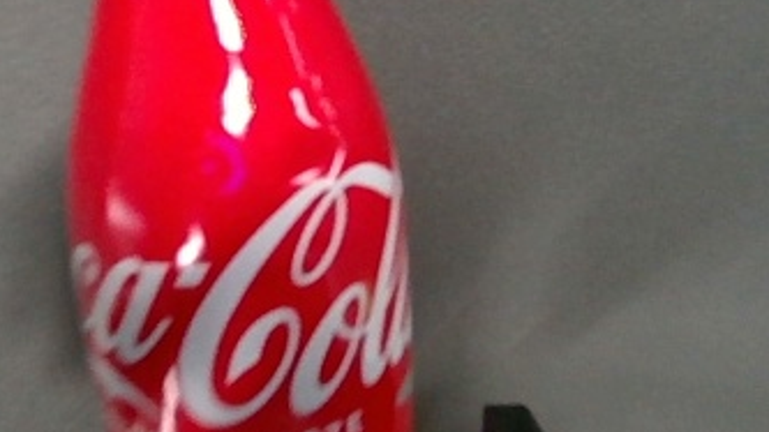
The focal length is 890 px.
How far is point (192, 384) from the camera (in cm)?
11.8
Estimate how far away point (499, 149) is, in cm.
16.3
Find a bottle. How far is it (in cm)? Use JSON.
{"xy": [234, 211], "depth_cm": 11.3}
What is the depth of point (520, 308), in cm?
17.1
